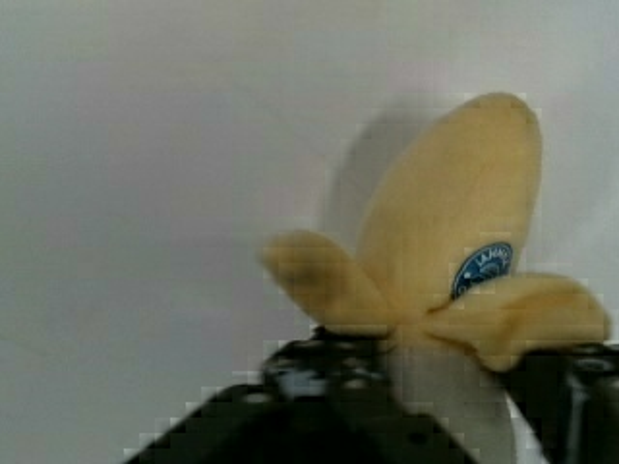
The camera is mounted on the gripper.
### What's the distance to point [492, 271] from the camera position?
That's 16.3 centimeters.

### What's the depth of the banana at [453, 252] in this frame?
That's 15.7 centimeters.

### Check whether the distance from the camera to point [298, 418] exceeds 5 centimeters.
Yes.

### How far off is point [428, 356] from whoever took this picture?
14.8 centimeters.

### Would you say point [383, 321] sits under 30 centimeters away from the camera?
Yes.

